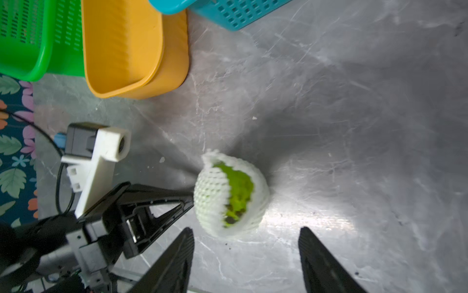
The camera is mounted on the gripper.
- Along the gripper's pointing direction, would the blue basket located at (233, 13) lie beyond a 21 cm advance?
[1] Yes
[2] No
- [2]
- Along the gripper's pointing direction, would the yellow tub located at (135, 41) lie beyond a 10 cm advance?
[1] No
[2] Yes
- [2]
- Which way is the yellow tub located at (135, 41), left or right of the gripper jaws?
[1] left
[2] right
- [1]
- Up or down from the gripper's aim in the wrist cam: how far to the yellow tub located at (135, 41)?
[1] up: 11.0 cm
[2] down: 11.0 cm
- [1]
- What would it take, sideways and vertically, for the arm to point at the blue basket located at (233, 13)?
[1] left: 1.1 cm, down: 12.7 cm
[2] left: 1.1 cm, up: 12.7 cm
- [2]
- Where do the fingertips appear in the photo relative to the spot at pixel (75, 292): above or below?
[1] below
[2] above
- [2]
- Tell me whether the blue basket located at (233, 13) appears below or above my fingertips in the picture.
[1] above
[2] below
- [1]
